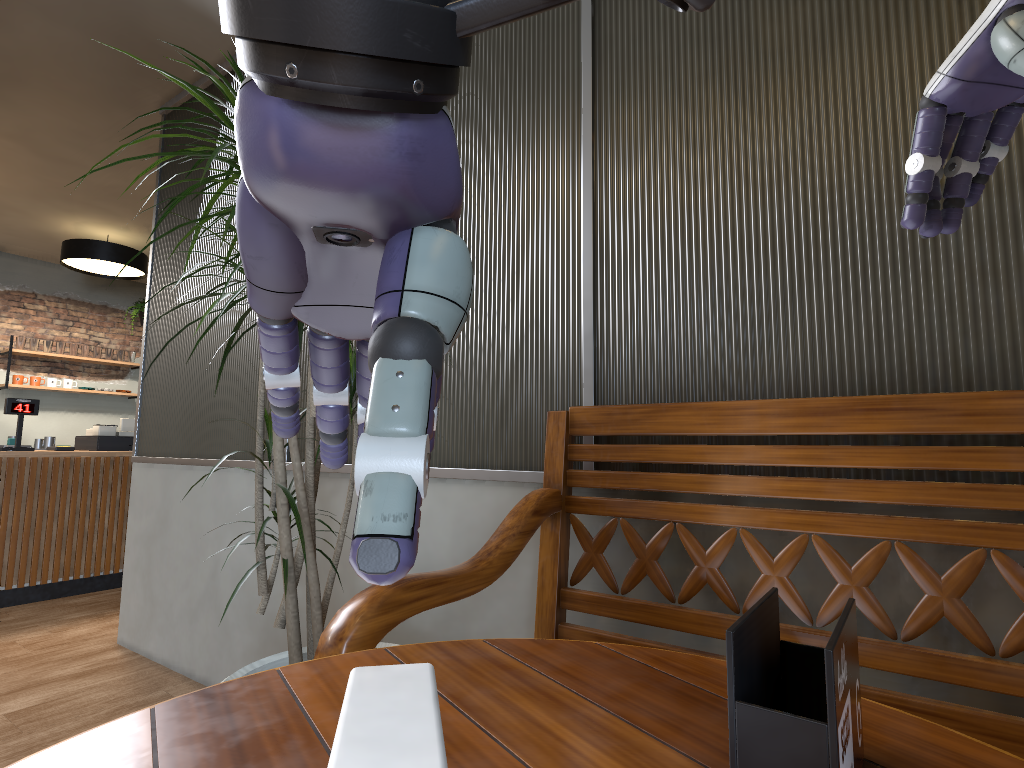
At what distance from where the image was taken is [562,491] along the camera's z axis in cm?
131.3

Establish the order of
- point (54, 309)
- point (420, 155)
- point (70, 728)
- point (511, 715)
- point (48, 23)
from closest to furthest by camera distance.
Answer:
point (420, 155) < point (511, 715) < point (70, 728) < point (48, 23) < point (54, 309)

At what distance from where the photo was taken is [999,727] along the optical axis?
83.5 cm

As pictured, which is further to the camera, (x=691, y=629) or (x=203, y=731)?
(x=691, y=629)

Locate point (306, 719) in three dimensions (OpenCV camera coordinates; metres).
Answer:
(-0.150, 0.245, 0.412)

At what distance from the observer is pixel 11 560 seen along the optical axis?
10.826 feet

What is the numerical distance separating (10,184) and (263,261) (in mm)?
5218

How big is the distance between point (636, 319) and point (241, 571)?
180.1cm

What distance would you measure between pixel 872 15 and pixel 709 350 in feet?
2.42

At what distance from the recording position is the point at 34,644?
267.5cm

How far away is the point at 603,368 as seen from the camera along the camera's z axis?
139.7 cm

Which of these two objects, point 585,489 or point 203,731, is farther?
point 585,489

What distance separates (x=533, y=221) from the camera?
1.56 m

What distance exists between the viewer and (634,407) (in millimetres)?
1262

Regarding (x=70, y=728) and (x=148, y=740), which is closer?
(x=148, y=740)

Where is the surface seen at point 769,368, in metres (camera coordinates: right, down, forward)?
(0.538, -0.032, 1.178)

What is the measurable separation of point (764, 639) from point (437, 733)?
265mm

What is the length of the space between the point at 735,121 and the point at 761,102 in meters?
0.06

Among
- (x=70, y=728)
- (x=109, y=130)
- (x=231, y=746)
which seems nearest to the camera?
(x=231, y=746)

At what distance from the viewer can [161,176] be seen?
295.2 cm

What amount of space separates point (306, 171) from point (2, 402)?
22.637 ft

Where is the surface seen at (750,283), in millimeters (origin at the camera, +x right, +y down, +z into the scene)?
(515, -217, 1217)

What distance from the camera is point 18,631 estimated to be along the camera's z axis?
2858 mm
